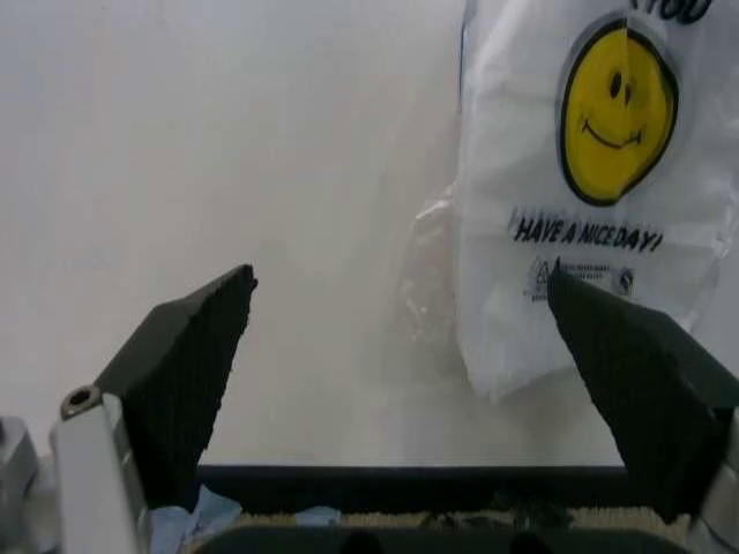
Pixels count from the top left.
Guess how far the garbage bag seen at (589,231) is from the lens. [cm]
34.2 centimetres
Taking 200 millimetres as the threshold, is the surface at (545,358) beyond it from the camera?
yep
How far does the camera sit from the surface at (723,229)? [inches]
15.4 inches
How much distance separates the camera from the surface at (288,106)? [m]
0.322 metres
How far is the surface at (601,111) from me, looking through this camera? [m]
0.312 metres
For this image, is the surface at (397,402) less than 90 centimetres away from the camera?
yep
